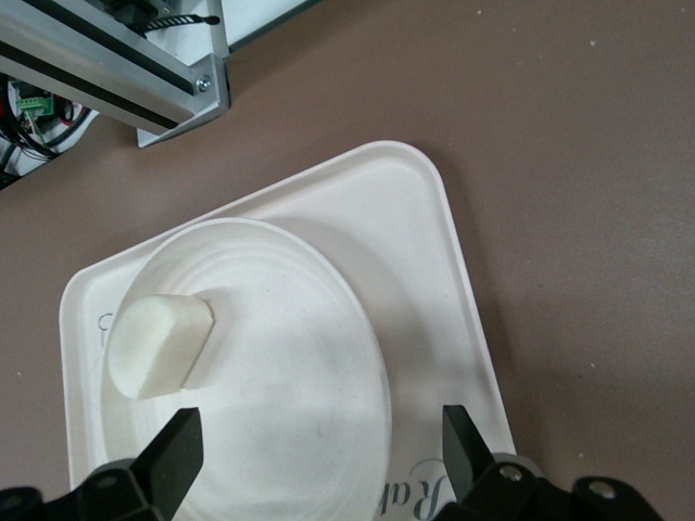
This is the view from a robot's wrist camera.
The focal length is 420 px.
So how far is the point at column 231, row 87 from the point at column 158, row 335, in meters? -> The distance is about 0.167 m.
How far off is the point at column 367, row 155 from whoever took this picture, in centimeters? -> I'd say 22.0 cm.
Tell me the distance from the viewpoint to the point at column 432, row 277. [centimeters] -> 20.2 cm or so.
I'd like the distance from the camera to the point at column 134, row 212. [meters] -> That's 0.312 m.
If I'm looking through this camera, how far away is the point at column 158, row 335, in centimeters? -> Estimated at 23.9 cm.
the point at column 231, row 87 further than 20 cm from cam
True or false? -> True
